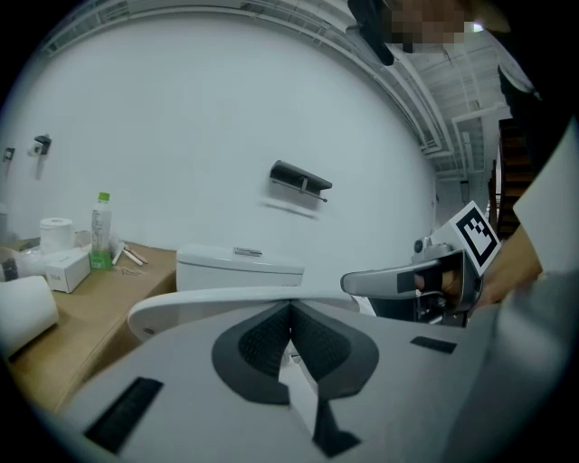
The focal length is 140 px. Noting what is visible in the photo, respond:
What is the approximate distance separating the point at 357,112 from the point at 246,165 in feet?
3.35

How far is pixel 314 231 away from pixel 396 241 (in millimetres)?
988

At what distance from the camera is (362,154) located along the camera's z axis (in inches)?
32.68

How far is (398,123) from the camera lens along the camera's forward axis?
1.13 metres

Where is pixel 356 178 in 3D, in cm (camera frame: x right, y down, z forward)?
(45.2, -35.3, 81.4)

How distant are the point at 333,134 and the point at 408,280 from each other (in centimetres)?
91.1

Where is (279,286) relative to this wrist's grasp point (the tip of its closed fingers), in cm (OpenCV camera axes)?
(-3.4, 10.1, 26.4)

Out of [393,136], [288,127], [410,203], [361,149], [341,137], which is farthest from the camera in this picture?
[410,203]

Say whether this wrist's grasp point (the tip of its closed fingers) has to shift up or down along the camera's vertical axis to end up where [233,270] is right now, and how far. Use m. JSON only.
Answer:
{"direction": "down", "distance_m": 0.044}

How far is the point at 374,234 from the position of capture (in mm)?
933

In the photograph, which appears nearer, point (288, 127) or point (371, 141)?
point (288, 127)

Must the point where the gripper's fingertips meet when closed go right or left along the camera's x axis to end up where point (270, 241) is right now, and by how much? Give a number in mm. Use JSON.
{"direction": "left", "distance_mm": 87}

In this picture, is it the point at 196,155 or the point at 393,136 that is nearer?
the point at 196,155

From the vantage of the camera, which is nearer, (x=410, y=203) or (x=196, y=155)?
(x=196, y=155)

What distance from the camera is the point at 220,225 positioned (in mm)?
525

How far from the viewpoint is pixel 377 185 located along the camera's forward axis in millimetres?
915

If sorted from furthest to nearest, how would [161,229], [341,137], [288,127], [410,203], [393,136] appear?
1. [410,203]
2. [393,136]
3. [341,137]
4. [288,127]
5. [161,229]

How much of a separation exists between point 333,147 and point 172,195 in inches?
33.93

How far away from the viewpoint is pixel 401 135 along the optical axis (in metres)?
1.13

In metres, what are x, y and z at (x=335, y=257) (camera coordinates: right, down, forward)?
(0.277, 0.150, 0.780)

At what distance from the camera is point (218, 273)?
1.016 ft

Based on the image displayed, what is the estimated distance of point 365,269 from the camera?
91.8 cm

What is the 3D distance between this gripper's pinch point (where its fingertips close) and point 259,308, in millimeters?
35

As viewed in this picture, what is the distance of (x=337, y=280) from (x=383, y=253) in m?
0.54

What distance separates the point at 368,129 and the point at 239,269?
1319mm

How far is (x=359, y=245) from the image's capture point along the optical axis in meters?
0.86

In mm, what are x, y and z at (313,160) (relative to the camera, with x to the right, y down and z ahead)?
(134, -381, 674)
